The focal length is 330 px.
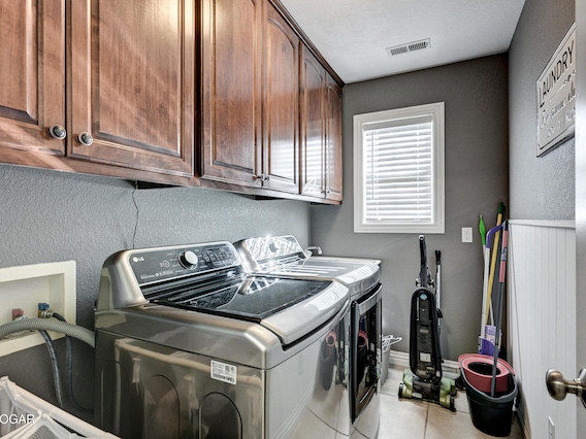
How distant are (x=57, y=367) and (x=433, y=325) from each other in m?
2.06

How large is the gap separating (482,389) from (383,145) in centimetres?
192

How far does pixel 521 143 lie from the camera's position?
6.71 ft

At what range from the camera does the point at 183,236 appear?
162 cm

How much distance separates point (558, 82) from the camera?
131cm

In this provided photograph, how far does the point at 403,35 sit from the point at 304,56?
26.2 inches

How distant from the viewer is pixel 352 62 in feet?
8.39

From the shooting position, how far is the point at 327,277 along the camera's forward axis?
1.48 m

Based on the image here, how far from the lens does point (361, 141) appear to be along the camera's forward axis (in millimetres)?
2934

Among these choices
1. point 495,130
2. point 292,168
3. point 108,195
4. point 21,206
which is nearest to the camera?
point 21,206

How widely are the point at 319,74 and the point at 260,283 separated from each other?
5.72ft

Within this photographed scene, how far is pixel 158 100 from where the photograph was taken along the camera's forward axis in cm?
107

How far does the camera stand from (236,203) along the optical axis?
2027 mm

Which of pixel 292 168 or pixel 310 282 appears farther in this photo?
pixel 292 168

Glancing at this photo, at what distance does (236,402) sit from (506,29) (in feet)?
8.62

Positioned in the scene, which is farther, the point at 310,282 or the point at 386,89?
the point at 386,89

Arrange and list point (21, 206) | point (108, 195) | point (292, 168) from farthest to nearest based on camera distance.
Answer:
point (292, 168) > point (108, 195) > point (21, 206)

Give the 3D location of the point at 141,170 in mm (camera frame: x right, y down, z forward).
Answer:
(-478, -154, 1030)

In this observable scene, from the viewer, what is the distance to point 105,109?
899 mm

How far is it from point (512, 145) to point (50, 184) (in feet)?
8.80

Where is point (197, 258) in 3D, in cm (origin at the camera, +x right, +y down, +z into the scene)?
(-40, 16, 138)

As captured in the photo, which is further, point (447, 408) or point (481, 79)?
point (481, 79)

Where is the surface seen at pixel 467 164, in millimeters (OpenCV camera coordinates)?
(1365, -431, 2583)
